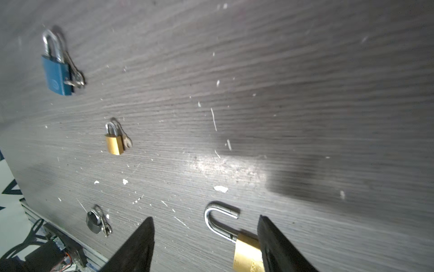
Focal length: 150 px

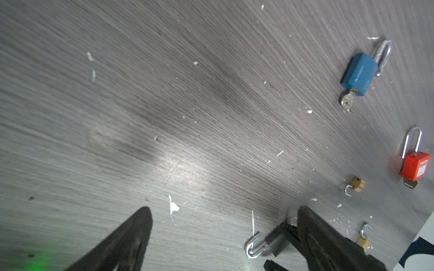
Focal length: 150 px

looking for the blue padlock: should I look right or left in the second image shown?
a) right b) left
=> a
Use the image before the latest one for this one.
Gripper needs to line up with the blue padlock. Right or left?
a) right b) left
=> b
